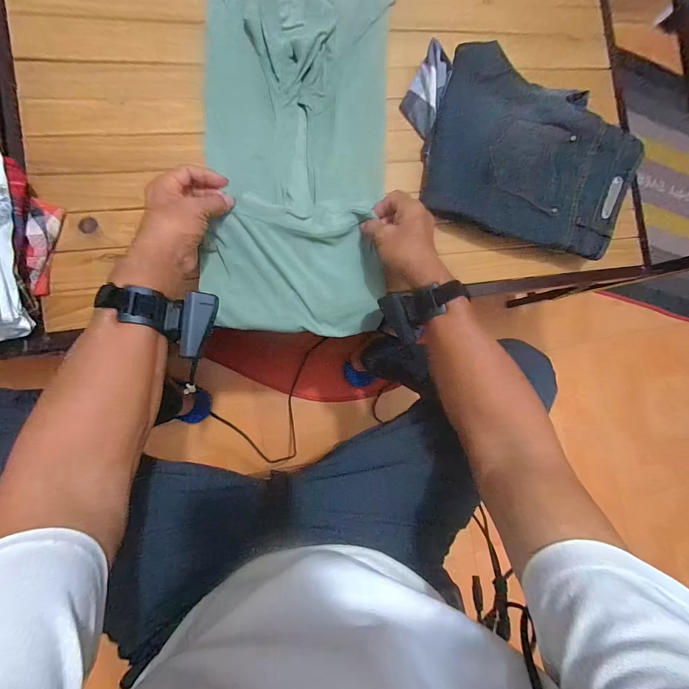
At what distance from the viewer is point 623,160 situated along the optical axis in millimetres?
505

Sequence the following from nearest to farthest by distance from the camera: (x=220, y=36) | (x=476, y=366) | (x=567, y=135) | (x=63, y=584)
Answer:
(x=63, y=584), (x=476, y=366), (x=220, y=36), (x=567, y=135)

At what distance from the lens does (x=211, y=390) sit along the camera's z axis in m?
0.834

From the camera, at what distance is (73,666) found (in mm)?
178

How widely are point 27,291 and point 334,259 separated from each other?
1.218 feet

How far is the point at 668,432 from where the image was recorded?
1024mm

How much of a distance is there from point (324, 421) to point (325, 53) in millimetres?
720

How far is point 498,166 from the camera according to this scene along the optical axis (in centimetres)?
47.9

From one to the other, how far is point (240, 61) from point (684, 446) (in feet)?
4.992

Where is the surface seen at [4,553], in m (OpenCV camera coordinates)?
(-0.197, 0.121, 0.191)

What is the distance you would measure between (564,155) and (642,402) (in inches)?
35.79

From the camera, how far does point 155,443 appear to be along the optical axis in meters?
0.732

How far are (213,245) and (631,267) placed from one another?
704 mm

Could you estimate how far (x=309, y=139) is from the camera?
0.468m

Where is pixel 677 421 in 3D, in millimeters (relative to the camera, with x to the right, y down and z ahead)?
(1033, 240, 1018)

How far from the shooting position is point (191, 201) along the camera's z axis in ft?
1.178

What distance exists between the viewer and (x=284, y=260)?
0.440 m

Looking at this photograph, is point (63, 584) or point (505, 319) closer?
point (63, 584)

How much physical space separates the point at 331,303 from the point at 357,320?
44mm

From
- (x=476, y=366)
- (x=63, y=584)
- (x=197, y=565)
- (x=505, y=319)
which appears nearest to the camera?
(x=63, y=584)

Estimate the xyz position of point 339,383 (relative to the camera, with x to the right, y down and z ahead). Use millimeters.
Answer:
(-13, 97, 824)

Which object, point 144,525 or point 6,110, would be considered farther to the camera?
point 6,110

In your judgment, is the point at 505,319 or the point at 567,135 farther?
the point at 505,319
